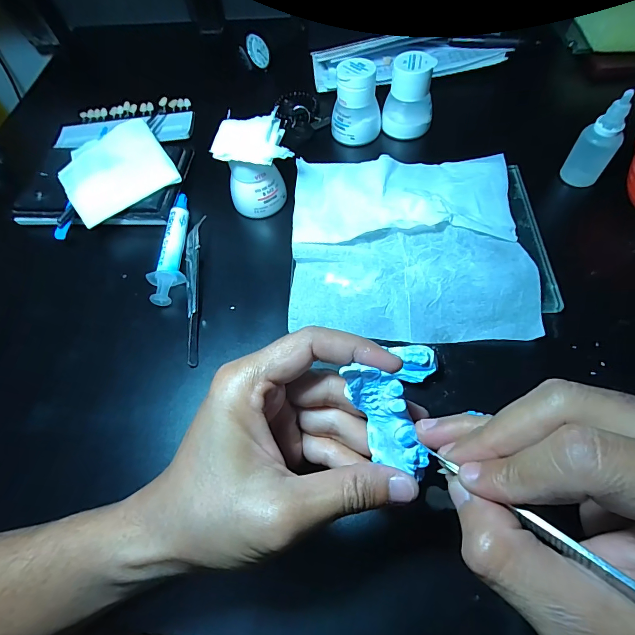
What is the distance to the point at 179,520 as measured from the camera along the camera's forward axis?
0.162m

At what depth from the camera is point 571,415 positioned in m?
0.133

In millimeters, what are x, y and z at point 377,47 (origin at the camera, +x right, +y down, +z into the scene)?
(64, -287, 399)

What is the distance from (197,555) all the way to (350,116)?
0.368 metres

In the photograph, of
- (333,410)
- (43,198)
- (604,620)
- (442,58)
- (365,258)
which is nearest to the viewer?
(604,620)

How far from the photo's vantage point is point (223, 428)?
0.557 ft

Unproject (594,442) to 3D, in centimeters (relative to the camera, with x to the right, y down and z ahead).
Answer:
(8.3, 3.7, 11.3)

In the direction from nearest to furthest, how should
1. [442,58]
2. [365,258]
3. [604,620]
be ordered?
[604,620]
[365,258]
[442,58]

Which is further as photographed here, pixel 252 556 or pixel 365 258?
pixel 365 258

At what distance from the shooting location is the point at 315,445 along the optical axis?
0.679 feet

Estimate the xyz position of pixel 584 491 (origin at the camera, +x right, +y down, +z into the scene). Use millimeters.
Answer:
(79, 51, 110)

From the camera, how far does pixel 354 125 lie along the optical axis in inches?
14.49

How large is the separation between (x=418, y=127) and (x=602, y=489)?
36.1 cm

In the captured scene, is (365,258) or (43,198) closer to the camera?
(365,258)

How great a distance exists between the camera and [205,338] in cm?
29.8

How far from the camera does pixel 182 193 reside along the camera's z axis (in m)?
0.355

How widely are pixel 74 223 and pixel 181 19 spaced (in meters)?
0.394

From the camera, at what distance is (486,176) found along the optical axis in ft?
1.026

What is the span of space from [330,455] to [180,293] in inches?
7.46

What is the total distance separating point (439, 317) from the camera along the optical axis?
27.6cm

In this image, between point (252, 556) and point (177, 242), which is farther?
point (177, 242)

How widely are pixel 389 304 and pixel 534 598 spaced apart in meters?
0.188

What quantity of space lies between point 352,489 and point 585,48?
516mm
